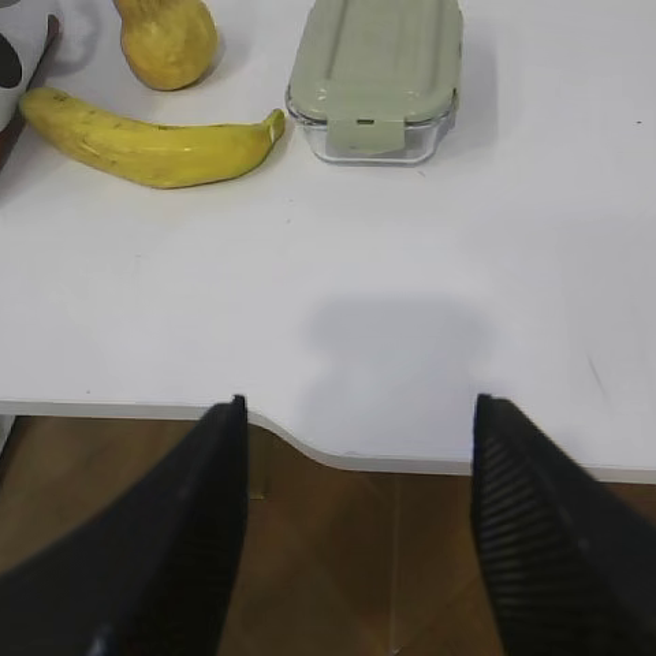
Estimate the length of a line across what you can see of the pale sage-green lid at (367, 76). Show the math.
Physical size ≈ 10.1 cm
Endpoints: (291, 76), (458, 76)
Apparent size = 458 − 291 = 167 px
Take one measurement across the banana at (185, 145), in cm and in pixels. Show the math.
Physical size ≈ 15.6 cm
Endpoints: (39, 131), (267, 153)
Apparent size = √((267 − 39)² + (153 − 131)²) = 229 px
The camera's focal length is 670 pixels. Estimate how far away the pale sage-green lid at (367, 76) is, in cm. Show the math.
Depth = focal length × physical size ÷ apparent size = 670 × 10.1 ÷ 167 = 40.5 cm
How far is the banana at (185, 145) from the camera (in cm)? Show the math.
Depth = focal length × physical size ÷ apparent size = 670 × 15.6 ÷ 229 = 45.6 cm
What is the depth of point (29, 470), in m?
1.22
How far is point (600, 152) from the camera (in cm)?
44.2
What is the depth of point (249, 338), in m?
0.37
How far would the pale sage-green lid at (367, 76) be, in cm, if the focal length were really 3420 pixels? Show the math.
Depth = focal length × physical size ÷ apparent size = 3420 × 10.1 ÷ 167 = 206.8 cm
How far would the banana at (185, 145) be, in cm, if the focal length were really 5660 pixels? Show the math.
Depth = focal length × physical size ÷ apparent size = 5660 × 15.6 ÷ 229 = 385.6 cm
